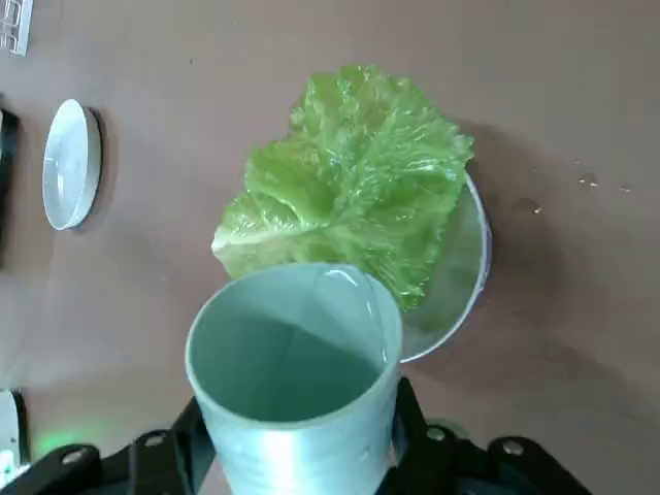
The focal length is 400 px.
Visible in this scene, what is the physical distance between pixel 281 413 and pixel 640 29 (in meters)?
0.23

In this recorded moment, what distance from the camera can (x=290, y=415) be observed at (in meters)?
0.16

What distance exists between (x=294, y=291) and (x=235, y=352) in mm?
30

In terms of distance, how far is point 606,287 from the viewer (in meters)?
0.18

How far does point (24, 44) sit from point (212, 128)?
68.0 cm

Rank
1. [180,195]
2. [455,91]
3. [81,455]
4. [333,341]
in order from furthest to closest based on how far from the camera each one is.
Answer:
1. [180,195]
2. [455,91]
3. [333,341]
4. [81,455]

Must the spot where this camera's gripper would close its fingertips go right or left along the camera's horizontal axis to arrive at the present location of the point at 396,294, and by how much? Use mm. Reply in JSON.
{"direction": "right", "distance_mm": 42}

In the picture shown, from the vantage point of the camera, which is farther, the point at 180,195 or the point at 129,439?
the point at 129,439

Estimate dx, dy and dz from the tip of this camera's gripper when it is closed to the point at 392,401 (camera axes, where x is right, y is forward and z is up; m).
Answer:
(0.026, -0.042, 0.011)

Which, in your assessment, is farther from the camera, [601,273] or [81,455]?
[601,273]

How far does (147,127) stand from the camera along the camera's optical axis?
454 mm

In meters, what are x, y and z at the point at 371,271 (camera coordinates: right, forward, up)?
(0.021, 0.210, -0.012)

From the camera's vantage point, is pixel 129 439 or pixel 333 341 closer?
pixel 333 341

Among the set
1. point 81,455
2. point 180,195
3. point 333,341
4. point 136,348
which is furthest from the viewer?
point 136,348

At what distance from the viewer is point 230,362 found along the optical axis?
0.458 feet

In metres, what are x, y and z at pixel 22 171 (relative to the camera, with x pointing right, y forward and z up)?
(-0.595, 0.762, 0.149)

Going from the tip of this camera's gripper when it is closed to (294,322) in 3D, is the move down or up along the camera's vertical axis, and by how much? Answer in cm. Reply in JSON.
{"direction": "up", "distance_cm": 2.8}

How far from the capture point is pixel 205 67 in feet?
1.27

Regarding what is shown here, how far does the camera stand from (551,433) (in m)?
0.19

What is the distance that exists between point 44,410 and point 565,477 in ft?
2.58

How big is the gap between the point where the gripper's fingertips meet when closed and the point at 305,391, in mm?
5

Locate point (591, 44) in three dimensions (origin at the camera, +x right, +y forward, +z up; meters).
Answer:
(0.123, 0.187, 0.096)

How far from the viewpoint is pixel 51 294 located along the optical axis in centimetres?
64.0

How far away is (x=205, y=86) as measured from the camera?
38.6 cm

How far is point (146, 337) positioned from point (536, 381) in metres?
0.39

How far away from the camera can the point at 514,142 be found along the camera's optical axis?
0.680 ft

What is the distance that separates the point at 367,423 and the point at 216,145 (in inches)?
12.80
